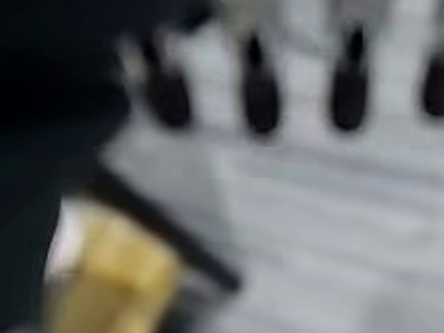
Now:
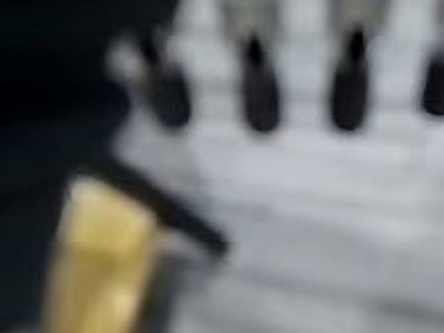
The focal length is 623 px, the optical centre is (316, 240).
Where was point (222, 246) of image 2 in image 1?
[235, 287]
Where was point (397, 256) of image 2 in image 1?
[396, 318]
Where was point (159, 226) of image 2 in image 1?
[180, 264]
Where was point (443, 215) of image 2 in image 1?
out of view
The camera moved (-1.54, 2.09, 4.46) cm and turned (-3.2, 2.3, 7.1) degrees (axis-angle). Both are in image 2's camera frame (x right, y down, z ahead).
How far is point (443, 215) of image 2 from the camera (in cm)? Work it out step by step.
In image 1: out of view, so can't triangulate
Estimated depth ≈ 64.4 cm
